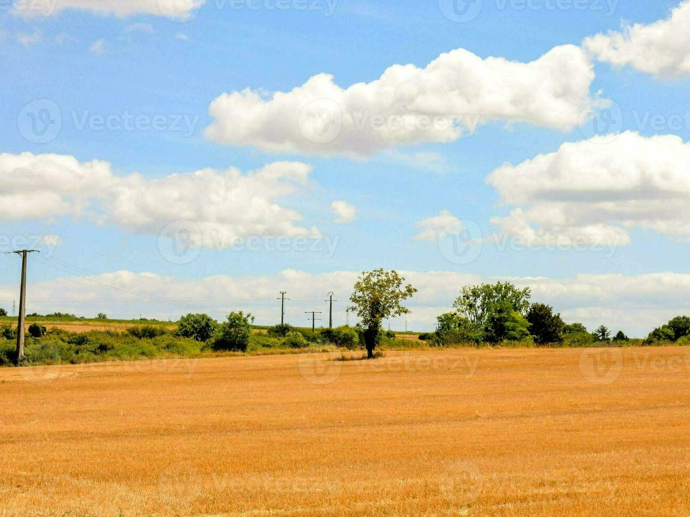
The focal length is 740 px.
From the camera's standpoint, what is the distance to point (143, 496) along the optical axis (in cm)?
1826

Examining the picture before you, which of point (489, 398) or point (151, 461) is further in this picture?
point (489, 398)

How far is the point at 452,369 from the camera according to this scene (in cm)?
6617

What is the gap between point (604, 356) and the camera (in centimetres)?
7634

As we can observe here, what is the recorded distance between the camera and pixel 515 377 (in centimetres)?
5764

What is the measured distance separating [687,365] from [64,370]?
56.6m

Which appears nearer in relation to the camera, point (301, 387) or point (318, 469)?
point (318, 469)

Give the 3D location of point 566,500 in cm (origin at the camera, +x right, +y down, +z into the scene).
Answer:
(505, 552, 1677)

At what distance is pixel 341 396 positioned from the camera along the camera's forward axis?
147 feet

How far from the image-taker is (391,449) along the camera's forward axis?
25274 mm

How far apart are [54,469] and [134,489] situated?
13.5 feet

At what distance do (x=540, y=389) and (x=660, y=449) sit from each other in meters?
23.9

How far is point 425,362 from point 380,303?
26.2 ft

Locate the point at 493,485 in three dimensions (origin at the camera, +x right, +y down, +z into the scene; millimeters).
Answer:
(3735, 5691, 18506)

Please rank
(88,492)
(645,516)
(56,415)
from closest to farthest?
(645,516) → (88,492) → (56,415)

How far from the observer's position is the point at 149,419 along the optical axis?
114 feet

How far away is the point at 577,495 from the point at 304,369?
51.5 meters

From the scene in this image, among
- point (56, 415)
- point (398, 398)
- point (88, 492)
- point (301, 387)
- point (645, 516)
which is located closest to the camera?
point (645, 516)

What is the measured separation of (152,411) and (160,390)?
13.4 meters

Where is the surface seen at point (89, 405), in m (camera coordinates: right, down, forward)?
(-14.39, 8.29, 41.91)

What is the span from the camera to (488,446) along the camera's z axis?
2560cm

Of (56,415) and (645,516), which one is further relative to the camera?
(56,415)

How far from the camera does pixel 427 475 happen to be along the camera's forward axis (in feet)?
66.5
